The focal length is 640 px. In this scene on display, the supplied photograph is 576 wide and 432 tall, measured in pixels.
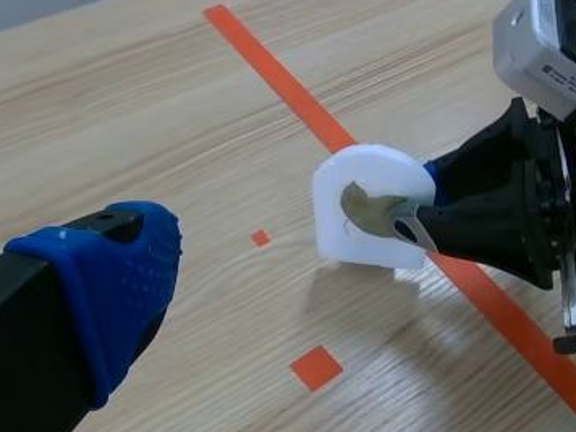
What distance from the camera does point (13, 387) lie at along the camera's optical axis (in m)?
0.084

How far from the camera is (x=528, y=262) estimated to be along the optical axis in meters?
0.263

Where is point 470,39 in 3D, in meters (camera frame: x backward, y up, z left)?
(-0.495, 0.142, -0.146)

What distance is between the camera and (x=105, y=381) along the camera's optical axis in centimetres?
10.2

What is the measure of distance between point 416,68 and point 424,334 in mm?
226

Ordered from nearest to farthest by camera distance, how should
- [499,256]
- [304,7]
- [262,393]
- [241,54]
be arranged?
1. [499,256]
2. [262,393]
3. [241,54]
4. [304,7]

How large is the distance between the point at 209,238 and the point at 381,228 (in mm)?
115

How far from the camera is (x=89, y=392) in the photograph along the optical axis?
10.1 centimetres

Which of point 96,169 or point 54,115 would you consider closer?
point 96,169

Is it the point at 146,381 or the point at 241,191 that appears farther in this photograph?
the point at 241,191

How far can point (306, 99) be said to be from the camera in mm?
461

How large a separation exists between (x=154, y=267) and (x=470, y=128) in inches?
14.07

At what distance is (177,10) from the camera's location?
54.3cm

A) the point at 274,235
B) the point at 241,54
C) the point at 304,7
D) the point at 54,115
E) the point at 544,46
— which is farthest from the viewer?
the point at 304,7

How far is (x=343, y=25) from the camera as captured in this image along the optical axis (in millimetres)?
515

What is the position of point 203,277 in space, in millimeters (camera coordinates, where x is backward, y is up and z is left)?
(-370, -34, 46)

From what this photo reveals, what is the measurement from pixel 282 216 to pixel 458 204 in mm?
139

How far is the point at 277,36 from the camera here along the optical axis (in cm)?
51.1

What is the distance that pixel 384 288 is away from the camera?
35.4cm

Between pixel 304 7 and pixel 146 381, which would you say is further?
pixel 304 7

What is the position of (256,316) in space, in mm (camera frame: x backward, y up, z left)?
(-351, -54, 16)

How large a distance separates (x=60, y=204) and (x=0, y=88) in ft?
0.433

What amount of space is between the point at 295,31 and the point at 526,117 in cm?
27.2
